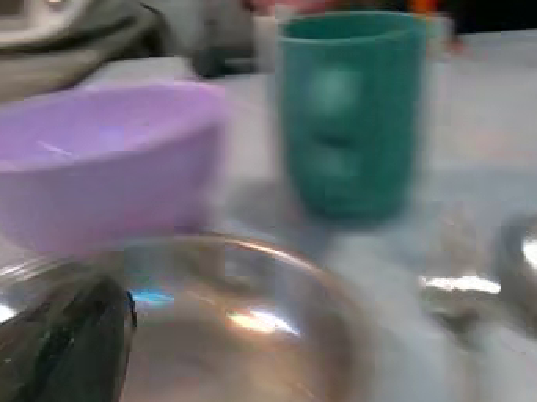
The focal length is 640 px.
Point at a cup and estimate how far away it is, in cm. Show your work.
Location: (349, 110)
Edge pixels: (278, 117), (421, 117)
Span in the image = 421 - 278 = 143 px
Physical span ≈ 6.9 cm
Distance from the camera = focal length · physical span / span in the image = 640 · 6.9 / 143 = 30.9 cm
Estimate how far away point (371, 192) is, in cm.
32.0
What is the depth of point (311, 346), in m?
0.231
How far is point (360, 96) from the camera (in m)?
0.283
